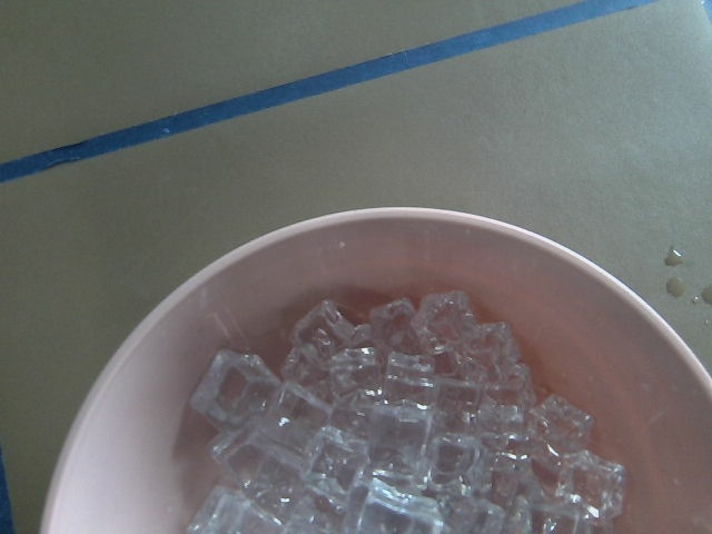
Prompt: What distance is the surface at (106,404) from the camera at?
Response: 0.153 m

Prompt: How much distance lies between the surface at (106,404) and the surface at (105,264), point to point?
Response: 0.123 m

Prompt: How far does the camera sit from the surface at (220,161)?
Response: 0.262 m

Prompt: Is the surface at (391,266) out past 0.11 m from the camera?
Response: yes

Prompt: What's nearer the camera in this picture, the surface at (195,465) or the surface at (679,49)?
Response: the surface at (195,465)

